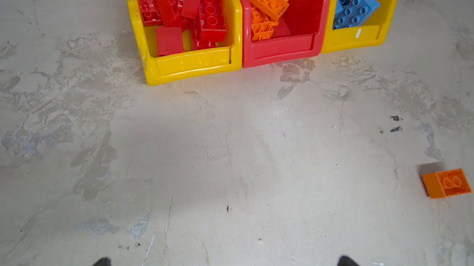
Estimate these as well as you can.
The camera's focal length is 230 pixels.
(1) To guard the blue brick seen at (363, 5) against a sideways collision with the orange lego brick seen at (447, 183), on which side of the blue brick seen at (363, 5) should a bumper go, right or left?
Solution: right
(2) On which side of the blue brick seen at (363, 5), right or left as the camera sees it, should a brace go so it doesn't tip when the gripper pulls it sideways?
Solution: left
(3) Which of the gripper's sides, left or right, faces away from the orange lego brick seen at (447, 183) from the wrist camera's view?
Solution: left
